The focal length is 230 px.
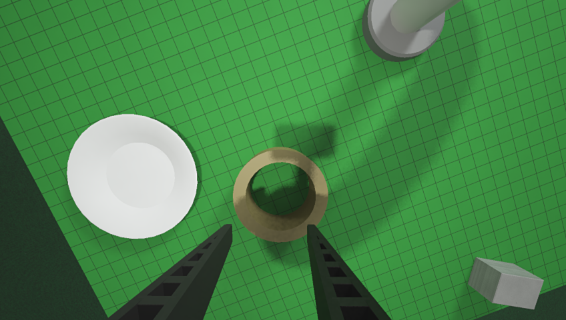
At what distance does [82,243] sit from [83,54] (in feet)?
0.761

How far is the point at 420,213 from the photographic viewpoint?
309 millimetres

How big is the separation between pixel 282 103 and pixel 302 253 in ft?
0.648

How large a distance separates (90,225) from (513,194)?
0.555 meters

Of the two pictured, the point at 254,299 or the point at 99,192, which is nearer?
the point at 99,192

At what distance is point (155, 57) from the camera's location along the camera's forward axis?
273 millimetres

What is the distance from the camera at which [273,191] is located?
11.71 inches

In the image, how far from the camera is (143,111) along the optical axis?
28.0 cm

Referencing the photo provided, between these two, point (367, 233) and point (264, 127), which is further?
point (367, 233)

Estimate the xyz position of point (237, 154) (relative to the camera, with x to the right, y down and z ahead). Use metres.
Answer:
(-0.057, -0.007, 0.290)

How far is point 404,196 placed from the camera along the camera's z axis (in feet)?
1.001

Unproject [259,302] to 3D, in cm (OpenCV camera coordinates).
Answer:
(-3.1, 19.4, 31.5)

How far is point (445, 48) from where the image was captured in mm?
285

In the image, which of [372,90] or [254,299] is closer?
[372,90]

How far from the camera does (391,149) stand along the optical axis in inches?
11.70

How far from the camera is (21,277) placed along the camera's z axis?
3.325 ft

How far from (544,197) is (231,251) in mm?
427
